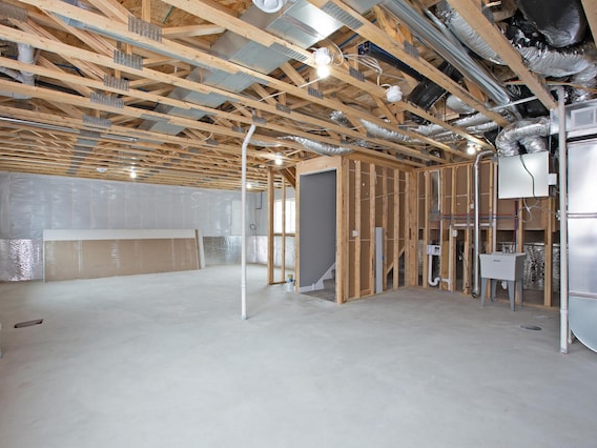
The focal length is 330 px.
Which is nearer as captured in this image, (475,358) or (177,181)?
(475,358)

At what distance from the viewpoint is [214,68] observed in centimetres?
286

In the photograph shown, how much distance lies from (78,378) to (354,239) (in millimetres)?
4329

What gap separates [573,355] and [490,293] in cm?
266

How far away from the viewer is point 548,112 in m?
4.14

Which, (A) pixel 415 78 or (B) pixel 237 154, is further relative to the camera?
(B) pixel 237 154

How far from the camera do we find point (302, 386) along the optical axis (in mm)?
2624

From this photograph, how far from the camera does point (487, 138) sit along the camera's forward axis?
5154 mm

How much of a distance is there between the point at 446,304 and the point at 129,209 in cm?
838

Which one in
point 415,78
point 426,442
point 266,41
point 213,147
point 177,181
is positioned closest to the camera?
point 426,442

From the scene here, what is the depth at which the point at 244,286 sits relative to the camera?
450 centimetres

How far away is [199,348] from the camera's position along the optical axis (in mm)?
3418

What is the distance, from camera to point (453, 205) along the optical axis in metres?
6.46

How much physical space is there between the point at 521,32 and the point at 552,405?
273 centimetres

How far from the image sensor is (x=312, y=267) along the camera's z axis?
6.55 m

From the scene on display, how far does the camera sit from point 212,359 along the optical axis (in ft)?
10.3

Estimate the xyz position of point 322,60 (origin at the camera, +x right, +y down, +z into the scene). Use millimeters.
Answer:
(177, -1234, 2529)

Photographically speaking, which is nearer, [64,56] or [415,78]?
[64,56]

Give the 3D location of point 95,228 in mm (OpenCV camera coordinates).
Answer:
(-5430, 126, 8818)

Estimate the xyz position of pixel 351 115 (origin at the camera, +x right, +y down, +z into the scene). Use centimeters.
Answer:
(61, -126, 389)

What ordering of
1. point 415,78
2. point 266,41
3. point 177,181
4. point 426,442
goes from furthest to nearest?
point 177,181
point 415,78
point 266,41
point 426,442

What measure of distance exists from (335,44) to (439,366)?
2.97 metres

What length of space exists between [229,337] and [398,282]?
4486 mm
